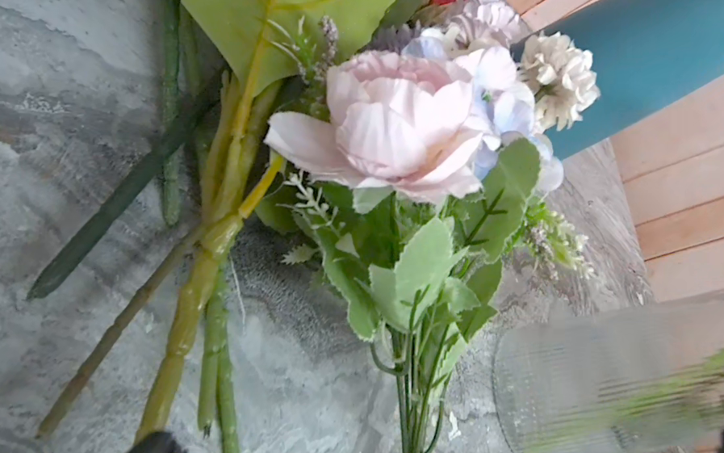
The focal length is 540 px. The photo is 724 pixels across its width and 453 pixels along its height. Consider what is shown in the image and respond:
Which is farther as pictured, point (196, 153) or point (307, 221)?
point (196, 153)

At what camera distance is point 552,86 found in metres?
0.243

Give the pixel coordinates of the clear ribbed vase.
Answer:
(684, 382)

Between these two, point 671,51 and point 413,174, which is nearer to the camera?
point 413,174

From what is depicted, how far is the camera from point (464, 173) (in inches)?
6.62

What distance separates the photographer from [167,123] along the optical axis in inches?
9.36

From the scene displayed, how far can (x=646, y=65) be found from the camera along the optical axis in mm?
320

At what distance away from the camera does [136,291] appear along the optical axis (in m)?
0.202

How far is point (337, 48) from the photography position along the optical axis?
21.1cm

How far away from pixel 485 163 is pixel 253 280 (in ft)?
0.378

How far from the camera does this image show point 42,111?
8.10 inches

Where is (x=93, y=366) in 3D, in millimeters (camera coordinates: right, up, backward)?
(-77, -37, -183)

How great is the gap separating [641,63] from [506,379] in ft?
0.698

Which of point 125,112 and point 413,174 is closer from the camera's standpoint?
point 413,174

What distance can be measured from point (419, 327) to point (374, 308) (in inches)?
1.05

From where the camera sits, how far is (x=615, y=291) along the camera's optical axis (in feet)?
1.998

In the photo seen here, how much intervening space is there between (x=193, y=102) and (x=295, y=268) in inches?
3.36

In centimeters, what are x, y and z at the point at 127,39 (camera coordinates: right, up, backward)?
(-9.6, 7.4, -23.6)
